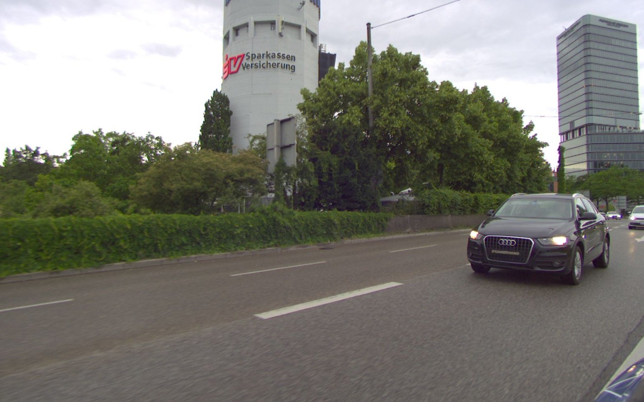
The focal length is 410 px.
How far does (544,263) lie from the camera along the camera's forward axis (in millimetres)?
7187

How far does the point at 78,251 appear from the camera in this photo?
31.6 ft

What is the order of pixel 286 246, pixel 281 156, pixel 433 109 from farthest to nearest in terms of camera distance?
pixel 433 109 > pixel 281 156 > pixel 286 246

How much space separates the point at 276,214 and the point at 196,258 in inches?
142

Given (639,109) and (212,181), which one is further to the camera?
(639,109)

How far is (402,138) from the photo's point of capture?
23.1m

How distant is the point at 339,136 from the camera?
62.5ft

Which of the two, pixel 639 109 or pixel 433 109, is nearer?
pixel 433 109

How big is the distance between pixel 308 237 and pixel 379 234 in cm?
425

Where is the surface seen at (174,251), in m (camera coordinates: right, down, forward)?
(-4.19, 1.38, 11.31)

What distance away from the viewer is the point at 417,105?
2248 centimetres

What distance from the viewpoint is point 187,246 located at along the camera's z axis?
11.7 m

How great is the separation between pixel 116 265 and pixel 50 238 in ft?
5.22

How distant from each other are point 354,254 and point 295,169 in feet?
15.9

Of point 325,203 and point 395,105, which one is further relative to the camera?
point 395,105

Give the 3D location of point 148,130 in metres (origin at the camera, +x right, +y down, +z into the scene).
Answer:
(-20.71, -8.09, 46.72)

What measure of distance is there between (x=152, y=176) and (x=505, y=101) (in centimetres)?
4490

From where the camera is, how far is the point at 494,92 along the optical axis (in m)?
40.6

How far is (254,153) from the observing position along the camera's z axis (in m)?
15.9

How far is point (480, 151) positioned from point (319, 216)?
60.3 ft

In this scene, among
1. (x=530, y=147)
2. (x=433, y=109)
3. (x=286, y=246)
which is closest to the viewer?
(x=286, y=246)

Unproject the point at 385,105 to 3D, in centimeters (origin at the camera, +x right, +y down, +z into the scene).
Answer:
(327, -478, 2131)

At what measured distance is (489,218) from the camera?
27.0 feet
